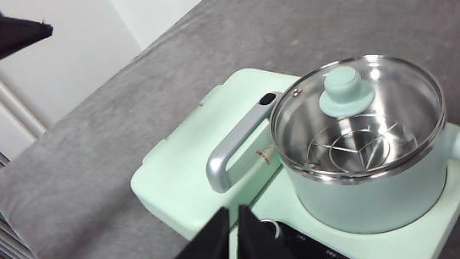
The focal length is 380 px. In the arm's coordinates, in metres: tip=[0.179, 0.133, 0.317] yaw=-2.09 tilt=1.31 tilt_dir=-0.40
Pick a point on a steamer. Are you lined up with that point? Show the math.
Steamer: pixel (359, 146)
Spot straight below the gripper: below the image
Gap right in the image ≈ 0.058 m
Gap up in the image ≈ 0.198 m
Image right, in the arm's axes = (cos(yaw), sin(yaw)) = (cos(-2.09), sin(-2.09)) = (-0.496, -0.868)
Image up, in the arm's axes = (-sin(yaw), cos(yaw)) = (0.868, -0.496)
Move = gap right × image right + gap up × image up = 0.058 × (-0.496, -0.868) + 0.198 × (0.868, -0.496) = (0.143, -0.149) m
Goal = tip + move = (0.179, 0.133) + (0.143, -0.149) = (0.322, -0.016) m
Length of the move = √(0.143² + (-0.149)²) = 0.207 m
Lined up (within 0.02 m)? 0.207 ≥ 0.02, so no
